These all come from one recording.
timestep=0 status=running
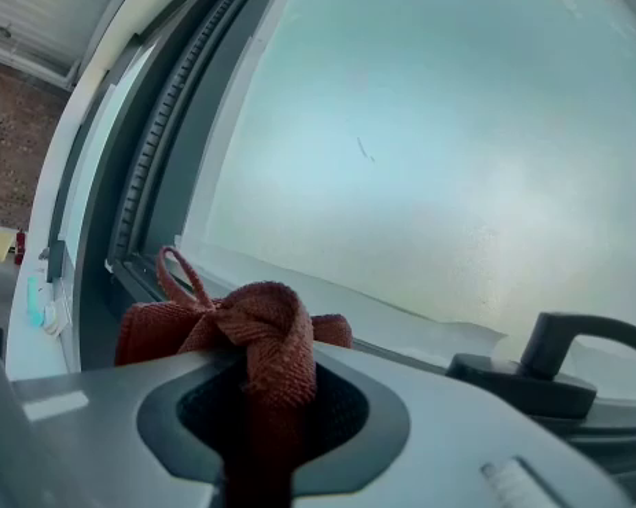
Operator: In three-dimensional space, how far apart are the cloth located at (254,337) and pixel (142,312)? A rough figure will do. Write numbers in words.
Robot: six centimetres
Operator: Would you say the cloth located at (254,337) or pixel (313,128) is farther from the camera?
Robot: pixel (313,128)
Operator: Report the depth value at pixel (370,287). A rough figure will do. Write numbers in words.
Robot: sixteen centimetres
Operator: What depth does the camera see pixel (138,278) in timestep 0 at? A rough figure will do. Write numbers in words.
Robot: seventeen centimetres
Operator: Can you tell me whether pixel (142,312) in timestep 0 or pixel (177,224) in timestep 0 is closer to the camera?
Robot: pixel (142,312) in timestep 0
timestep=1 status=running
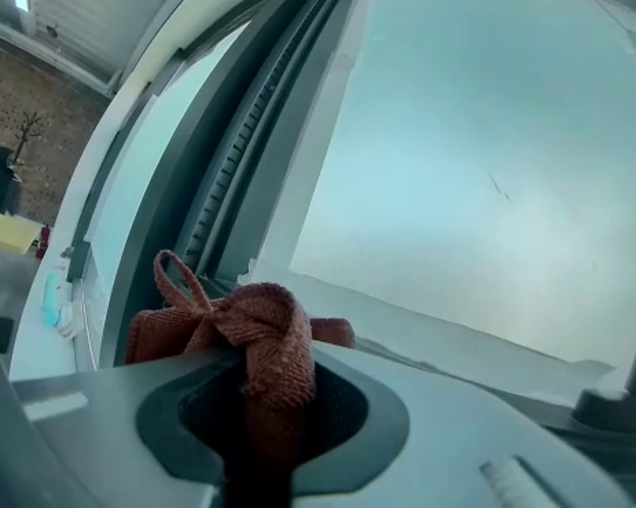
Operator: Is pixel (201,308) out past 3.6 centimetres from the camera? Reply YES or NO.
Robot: YES
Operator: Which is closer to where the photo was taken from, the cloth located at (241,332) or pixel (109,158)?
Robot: the cloth located at (241,332)
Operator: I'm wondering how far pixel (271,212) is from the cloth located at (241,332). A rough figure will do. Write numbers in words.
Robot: nineteen centimetres
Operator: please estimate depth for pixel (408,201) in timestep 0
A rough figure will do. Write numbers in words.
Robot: sixteen centimetres
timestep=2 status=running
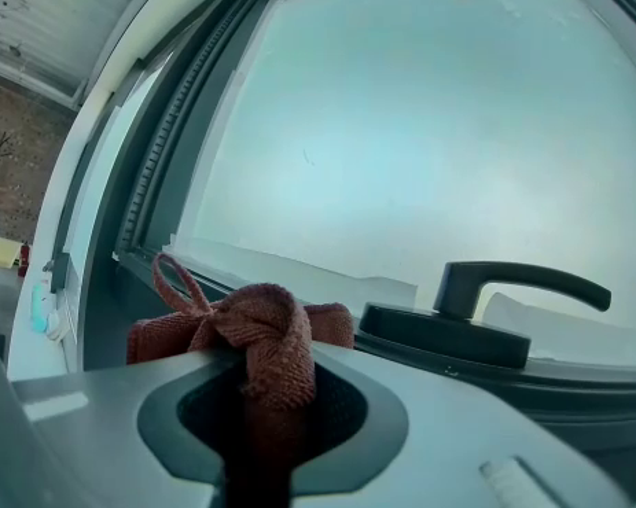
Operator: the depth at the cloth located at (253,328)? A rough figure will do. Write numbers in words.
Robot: eight centimetres
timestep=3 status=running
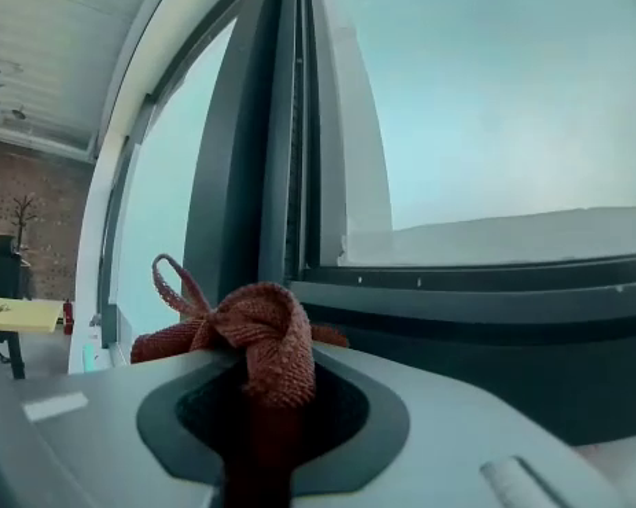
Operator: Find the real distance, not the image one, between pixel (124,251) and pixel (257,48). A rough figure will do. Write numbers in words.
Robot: one hundred forty-eight centimetres
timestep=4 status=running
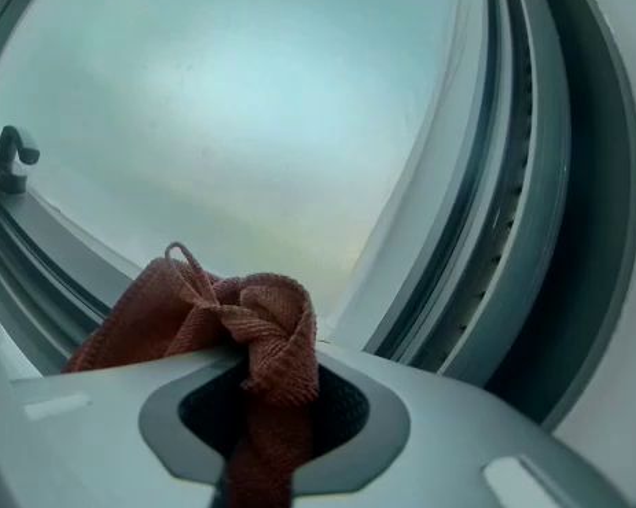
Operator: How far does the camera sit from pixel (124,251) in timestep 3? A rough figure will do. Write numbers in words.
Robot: one hundred one centimetres
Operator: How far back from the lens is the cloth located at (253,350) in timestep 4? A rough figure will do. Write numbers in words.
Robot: seven centimetres
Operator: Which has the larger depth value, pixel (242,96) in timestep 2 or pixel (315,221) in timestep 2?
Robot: pixel (242,96) in timestep 2
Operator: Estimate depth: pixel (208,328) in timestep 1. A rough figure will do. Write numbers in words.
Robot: eight centimetres
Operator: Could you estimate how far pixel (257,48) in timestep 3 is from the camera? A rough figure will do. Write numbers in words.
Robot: eighteen centimetres
